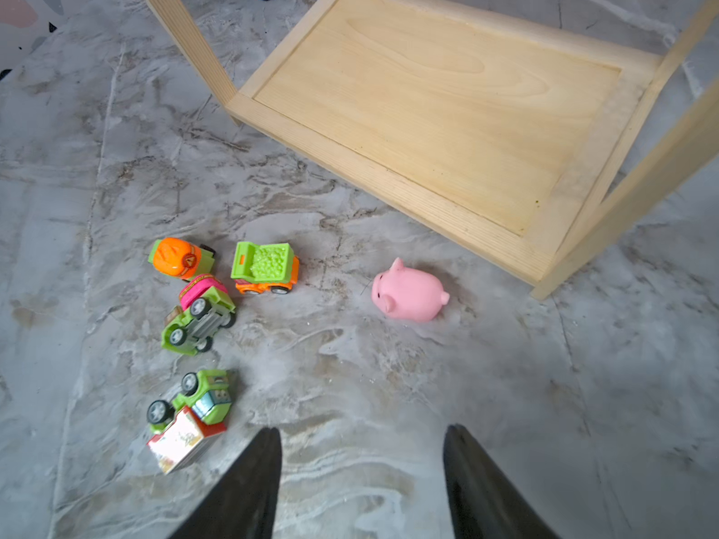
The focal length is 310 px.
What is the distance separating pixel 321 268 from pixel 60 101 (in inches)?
16.60

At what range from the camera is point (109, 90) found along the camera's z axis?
0.368 m

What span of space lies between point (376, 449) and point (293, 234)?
155 mm

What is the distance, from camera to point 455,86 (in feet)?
0.768

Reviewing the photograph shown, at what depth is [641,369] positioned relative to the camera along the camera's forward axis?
0.168m

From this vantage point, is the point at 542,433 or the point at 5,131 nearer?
the point at 542,433

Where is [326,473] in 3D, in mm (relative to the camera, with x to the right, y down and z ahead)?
(-20, 115, 185)

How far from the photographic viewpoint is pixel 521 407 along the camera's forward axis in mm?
175

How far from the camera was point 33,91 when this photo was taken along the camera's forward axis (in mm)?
403

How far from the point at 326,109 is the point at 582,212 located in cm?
20.0

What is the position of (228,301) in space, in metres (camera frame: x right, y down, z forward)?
(-0.095, 0.022, 0.223)

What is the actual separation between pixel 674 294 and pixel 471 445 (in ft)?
0.608

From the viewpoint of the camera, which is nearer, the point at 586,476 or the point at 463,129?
the point at 586,476

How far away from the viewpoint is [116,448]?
0.716 feet

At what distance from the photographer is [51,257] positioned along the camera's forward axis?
0.968 feet

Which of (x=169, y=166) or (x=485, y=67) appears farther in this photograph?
(x=169, y=166)

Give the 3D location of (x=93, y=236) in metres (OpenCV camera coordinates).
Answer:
(-0.252, -0.029, 0.292)

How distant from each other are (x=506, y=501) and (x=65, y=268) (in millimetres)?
379

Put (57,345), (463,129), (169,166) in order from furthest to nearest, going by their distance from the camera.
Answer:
(169,166)
(57,345)
(463,129)

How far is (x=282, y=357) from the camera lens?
214mm

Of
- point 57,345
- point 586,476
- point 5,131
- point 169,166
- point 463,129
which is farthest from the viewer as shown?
point 5,131

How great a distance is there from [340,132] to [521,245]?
0.155 m

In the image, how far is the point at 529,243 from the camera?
181 millimetres
